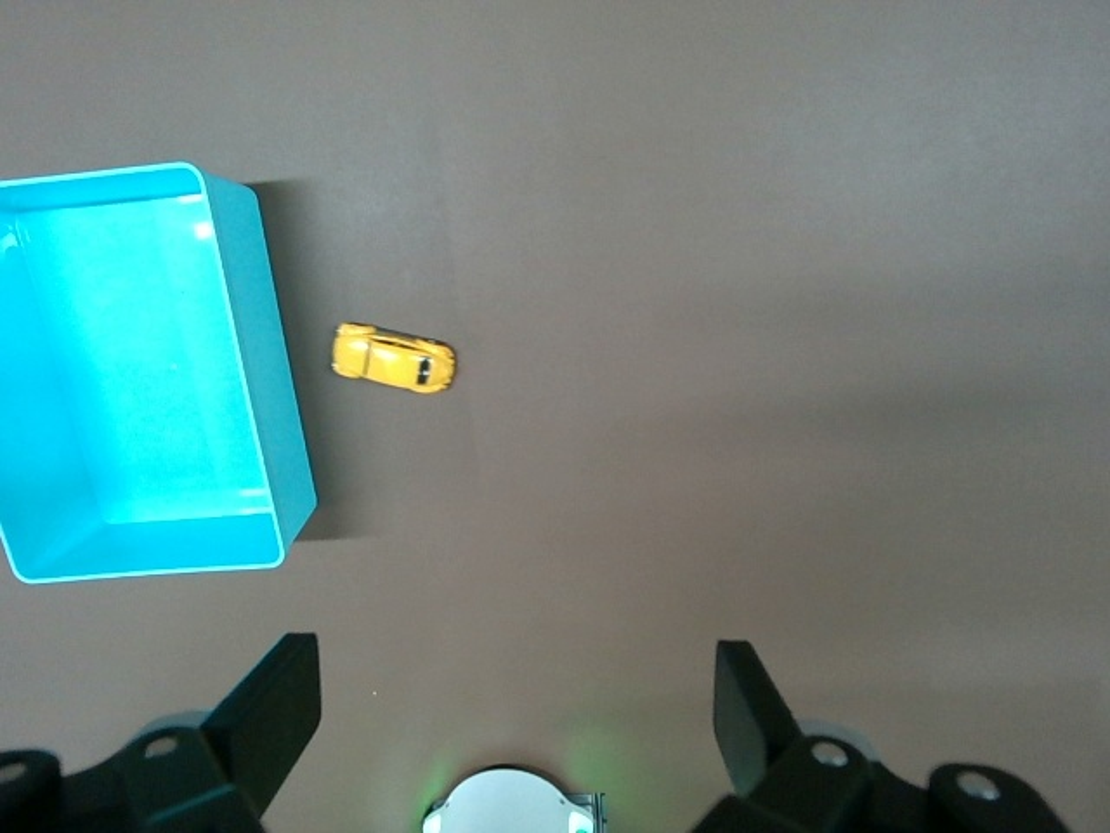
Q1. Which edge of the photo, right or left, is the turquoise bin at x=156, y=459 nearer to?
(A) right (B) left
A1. (B)

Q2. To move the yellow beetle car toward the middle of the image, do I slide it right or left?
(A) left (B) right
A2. (B)

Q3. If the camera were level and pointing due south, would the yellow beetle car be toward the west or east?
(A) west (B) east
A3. (B)

